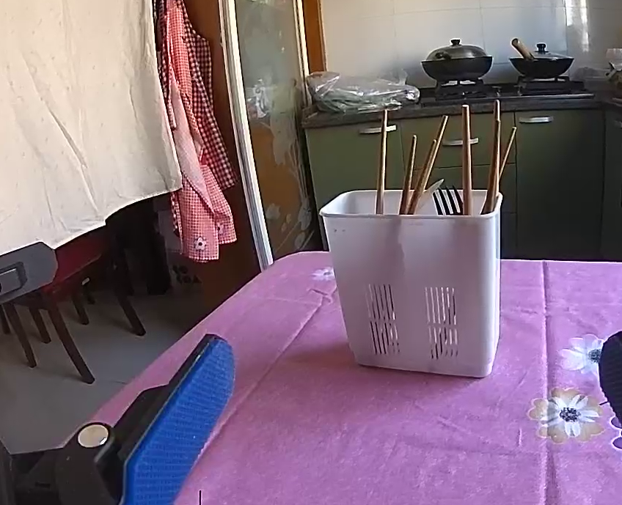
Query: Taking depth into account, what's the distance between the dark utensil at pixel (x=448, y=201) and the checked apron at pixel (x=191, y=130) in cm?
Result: 109
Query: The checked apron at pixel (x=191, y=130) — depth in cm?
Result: 129
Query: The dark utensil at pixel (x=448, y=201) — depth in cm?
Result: 37
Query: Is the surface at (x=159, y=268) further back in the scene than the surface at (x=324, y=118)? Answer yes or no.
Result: Yes
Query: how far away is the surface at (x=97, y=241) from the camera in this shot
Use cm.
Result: 187
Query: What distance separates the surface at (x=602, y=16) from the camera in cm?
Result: 176
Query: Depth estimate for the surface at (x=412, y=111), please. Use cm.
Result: 173
